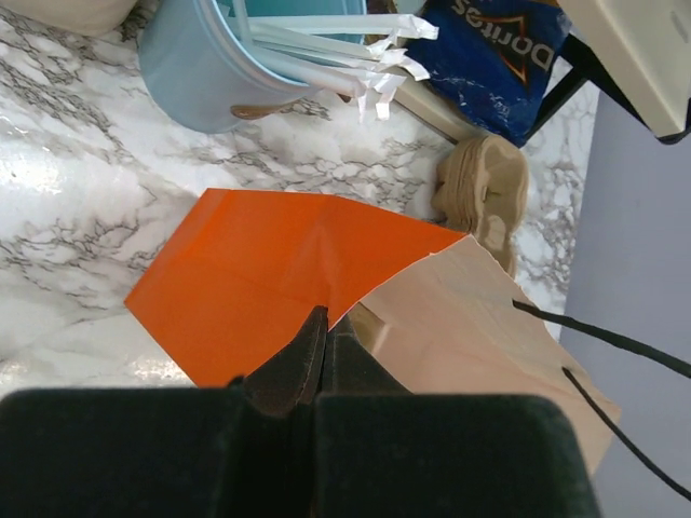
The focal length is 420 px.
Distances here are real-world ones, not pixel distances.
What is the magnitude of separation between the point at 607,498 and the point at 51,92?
3.011 ft

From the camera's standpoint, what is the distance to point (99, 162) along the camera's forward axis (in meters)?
0.320

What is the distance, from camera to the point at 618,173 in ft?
2.544

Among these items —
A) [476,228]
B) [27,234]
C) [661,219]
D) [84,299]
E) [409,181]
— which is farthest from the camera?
[661,219]

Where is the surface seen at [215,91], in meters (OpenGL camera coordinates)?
(-0.088, 0.114, -0.278)

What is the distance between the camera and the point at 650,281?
0.702m

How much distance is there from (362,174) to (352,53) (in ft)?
0.742

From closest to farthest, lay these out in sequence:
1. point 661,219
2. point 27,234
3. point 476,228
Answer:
point 27,234
point 476,228
point 661,219

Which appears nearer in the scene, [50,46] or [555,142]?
[50,46]

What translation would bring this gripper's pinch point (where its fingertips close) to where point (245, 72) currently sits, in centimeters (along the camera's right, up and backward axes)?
(-5.2, 12.8, -9.0)

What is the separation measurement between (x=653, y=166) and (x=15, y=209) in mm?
895

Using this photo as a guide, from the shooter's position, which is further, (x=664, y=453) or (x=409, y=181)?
(x=664, y=453)

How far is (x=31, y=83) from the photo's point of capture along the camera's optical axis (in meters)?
0.292

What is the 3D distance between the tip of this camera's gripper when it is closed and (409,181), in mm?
389

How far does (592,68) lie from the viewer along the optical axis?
1.639 ft

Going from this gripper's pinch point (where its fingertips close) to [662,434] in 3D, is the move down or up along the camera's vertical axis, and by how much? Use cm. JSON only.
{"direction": "down", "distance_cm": 24.8}

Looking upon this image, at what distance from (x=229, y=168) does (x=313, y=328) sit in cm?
29.8

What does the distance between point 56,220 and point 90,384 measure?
12.8 cm

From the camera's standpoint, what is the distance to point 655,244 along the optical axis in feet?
2.318

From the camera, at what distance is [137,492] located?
2.9cm

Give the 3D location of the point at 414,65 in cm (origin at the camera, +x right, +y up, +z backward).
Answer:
(3.7, 11.2, -23.7)

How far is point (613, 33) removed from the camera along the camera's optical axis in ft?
1.010

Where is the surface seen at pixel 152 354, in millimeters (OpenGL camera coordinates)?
(-164, -76, -353)

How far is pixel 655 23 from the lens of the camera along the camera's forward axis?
0.350 metres

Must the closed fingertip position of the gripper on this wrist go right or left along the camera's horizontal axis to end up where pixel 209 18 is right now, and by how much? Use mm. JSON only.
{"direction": "left", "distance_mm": 66}

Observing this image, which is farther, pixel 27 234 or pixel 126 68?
pixel 126 68

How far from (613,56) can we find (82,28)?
39.5 cm
